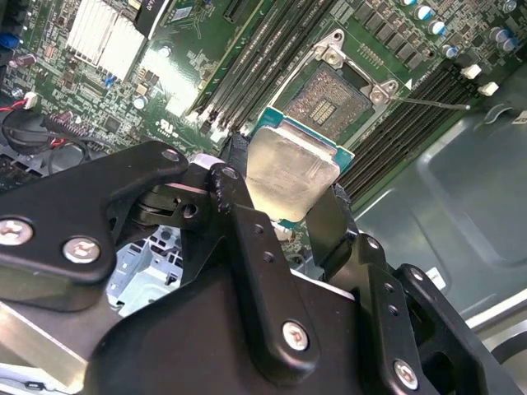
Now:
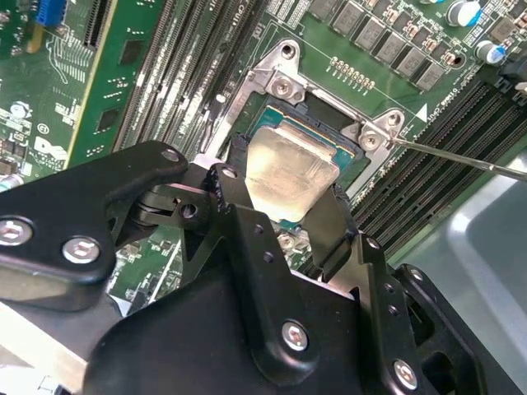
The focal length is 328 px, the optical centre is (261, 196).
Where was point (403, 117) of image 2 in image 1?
[397, 85]
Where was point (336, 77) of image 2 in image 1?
[362, 56]
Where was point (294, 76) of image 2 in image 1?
[339, 51]
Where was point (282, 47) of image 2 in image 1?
[335, 33]
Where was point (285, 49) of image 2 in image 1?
[336, 35]
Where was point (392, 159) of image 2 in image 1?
[388, 111]
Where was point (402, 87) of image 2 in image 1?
[398, 66]
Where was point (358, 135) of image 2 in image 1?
[370, 92]
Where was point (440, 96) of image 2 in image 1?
[420, 75]
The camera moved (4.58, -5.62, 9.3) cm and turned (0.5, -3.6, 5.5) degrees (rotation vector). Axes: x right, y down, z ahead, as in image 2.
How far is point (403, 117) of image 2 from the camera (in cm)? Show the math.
Match in image 1: (397, 85)
Lens distortion: small
Corrected for the turn = (397, 85) rotated by (-0.5, 3.6, -5.5) degrees = (410, 71)
Parallax in y = 71 - 117 = -46 px
Pixels from centre = 71 - 196 = -125 px
Depth = (focal length * move down - pixels from centre * move ahead) / parallax = (328 * (-5.62) - (-125) * 9.3) / (-46) = (-1843.36 - (-1162.5)) / (-46) = -680.86 / (-46) = 14.8 cm
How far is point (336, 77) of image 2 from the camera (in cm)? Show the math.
Match in image 1: (362, 56)
Lens distortion: small
Corrected for the turn = (362, 56) rotated by (-0.5, 3.6, -5.5) degrees = (370, 46)
Parallax in x = 370 - 336 = 34 px
Pixels from centre = 370 - 261 = 109 px
Depth = (focal length * move right - pixels from centre * move ahead) / parallax = (328 * 4.58 - 109 * 9.3) / 34 = (1502.24 - 1013.7) / 34 = 488.54 / 34 = 14.4 cm
